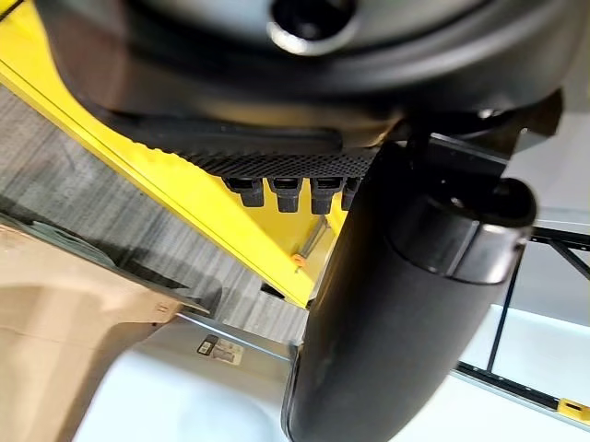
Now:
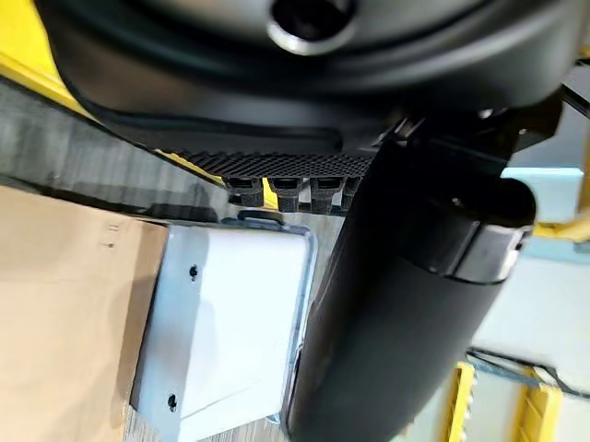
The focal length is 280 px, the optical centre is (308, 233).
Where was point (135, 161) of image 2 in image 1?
[190, 245]
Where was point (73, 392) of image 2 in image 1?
out of view
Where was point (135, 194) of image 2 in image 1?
[179, 273]
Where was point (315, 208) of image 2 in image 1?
on the gripper
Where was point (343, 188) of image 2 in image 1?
on the gripper
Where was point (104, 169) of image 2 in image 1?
[162, 248]
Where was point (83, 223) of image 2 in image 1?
[133, 303]
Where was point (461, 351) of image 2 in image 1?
on the gripper
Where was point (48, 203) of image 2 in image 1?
[113, 282]
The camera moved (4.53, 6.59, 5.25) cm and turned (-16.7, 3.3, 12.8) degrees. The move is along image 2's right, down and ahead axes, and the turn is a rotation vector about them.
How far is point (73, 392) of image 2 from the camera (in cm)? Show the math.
In image 1: out of view, so can't triangulate
Depth by eye ≈ 49.2 cm
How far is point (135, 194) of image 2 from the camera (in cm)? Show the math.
In image 1: (179, 273)
Lens distortion: small
Corrected for the turn = (179, 273) rotated by (16.7, -3.3, -12.8) degrees = (164, 221)
Disparity in x = 164 − 135 = 29 px
Pixels from centre = 164 − 308 = -144 px
Depth = (focal length × move right − pixels from centre × move ahead) / disparity = (280 × 4.53 − (-144) × 5.25) / 29 = (1268.4 − (-756)) / 29 = 2024.4 / 29 = 69.8 cm
